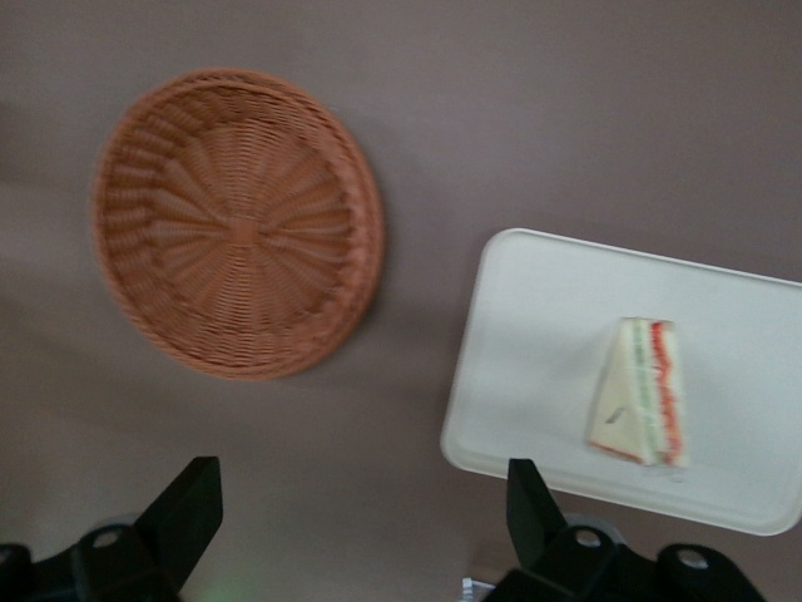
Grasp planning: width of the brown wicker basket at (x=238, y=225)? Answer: 287 millimeters
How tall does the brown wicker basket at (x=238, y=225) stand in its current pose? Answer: 60 millimeters
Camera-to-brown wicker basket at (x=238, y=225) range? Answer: 502 millimeters
